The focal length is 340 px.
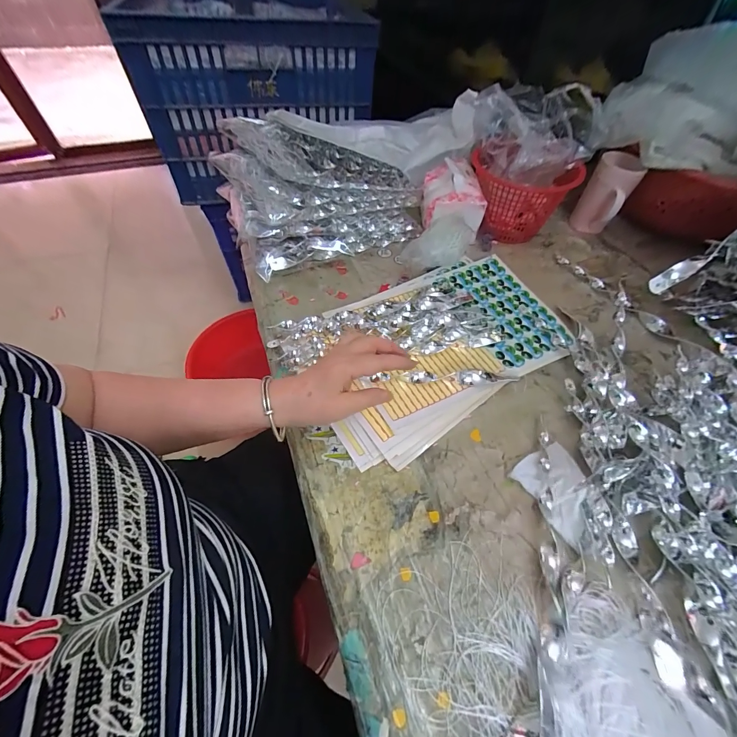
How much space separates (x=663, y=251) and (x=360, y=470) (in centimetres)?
76.1

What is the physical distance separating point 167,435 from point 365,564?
0.751 feet

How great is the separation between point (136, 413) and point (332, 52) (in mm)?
1060

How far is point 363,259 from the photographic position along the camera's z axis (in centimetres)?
61.9

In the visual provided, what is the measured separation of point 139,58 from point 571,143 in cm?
96.0

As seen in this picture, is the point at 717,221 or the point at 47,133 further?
the point at 47,133

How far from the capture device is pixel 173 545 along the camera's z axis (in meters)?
0.223

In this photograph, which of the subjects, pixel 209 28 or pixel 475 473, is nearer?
pixel 475 473

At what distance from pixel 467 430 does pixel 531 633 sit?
20.2 centimetres

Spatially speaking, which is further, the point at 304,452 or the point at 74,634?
the point at 304,452

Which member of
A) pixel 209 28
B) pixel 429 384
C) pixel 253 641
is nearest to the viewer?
pixel 253 641

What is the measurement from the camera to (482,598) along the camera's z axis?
0.326 meters

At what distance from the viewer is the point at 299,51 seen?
87.2cm

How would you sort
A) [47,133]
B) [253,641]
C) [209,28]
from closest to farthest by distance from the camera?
[253,641] < [209,28] < [47,133]

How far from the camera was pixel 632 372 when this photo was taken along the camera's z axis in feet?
1.601

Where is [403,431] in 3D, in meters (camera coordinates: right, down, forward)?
(0.042, 0.076, 0.405)

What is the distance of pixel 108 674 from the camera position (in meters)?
0.167

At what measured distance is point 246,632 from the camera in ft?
0.918

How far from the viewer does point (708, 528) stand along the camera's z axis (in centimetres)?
32.3

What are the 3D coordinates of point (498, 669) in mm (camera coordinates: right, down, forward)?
(113, 262, 295)

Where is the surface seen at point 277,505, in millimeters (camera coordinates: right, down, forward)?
(-117, 174, 432)

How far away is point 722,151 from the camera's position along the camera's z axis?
0.568 m

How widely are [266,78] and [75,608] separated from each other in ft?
3.821
